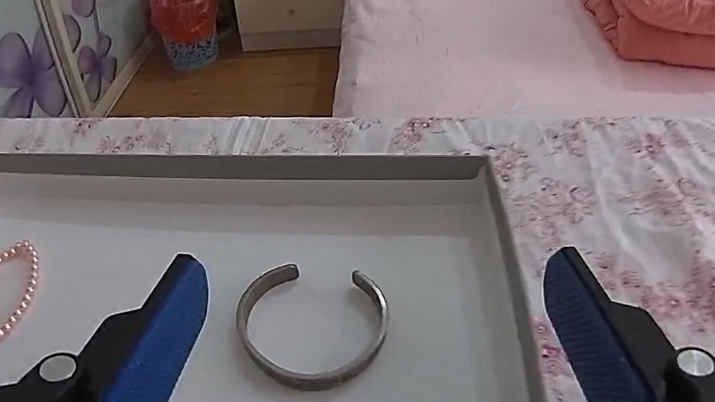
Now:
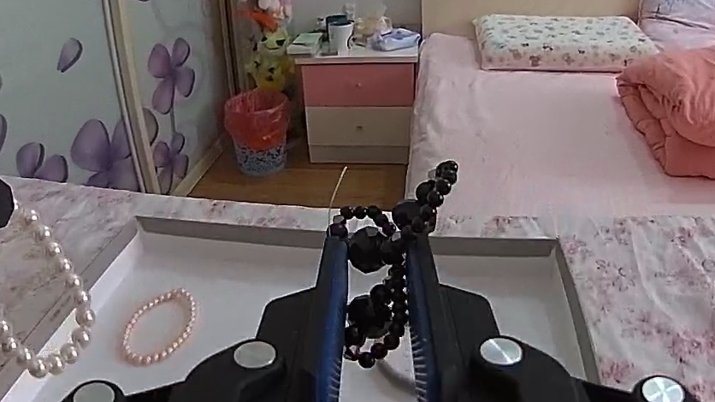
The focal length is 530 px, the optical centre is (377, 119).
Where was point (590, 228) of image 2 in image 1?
[533, 133]
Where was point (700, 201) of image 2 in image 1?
[660, 90]
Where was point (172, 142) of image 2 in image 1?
[97, 45]
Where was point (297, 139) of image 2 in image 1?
[228, 28]
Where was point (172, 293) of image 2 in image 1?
[15, 248]
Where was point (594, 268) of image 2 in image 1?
[538, 189]
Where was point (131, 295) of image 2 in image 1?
out of view
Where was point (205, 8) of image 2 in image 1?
out of view
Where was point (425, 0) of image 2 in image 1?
out of view
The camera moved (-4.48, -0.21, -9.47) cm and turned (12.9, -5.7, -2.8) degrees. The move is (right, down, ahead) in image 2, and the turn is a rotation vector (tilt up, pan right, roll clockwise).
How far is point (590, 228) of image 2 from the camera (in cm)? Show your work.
In image 1: (533, 133)
Lens distortion: too large to triangulate
Estimated depth ≈ 41.1 cm
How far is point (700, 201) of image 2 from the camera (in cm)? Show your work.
In image 1: (660, 90)
Lens distortion: too large to triangulate
Estimated depth ≈ 96.8 cm
